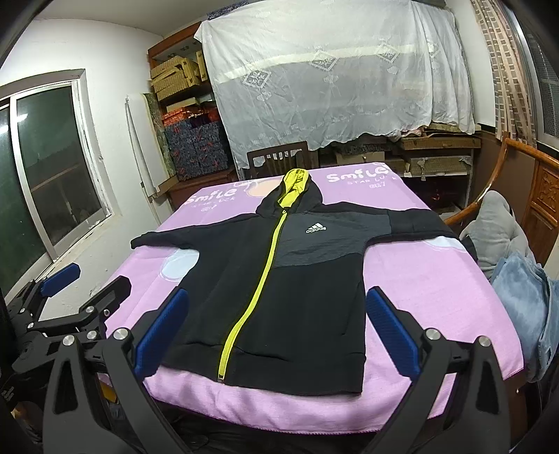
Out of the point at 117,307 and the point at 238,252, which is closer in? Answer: the point at 117,307
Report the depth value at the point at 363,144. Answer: 1.27 metres
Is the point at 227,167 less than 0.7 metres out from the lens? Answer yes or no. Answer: no
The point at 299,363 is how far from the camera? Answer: 0.21 metres
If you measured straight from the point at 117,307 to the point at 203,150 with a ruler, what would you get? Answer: 1.67 metres
